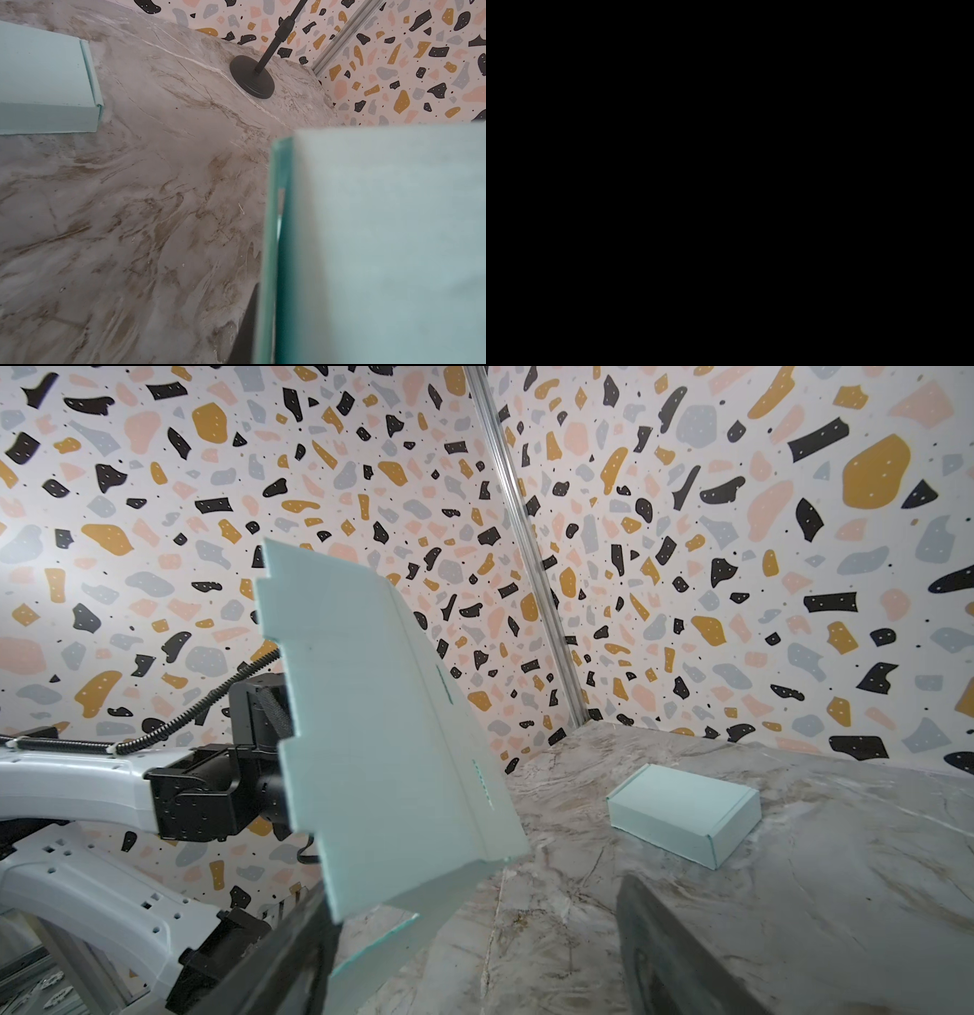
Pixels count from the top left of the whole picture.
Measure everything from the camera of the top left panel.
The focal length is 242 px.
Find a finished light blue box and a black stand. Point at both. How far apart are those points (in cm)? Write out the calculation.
Finished light blue box: pixel (9, 82), depth ≈ 22.7 cm
Black stand: pixel (252, 77), depth ≈ 53.9 cm
Offset in the image plane ≈ 22.2 cm
Depth offset = 53.9 - 22.7 = 31.2 cm
Distance = sqrt(offset in the image plane^2 + depth offset^2) = sqrt(22.2^2 + 31.2^2) = 38.3 cm
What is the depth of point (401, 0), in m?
0.70
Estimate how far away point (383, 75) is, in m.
0.75
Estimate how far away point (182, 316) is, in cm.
24.9
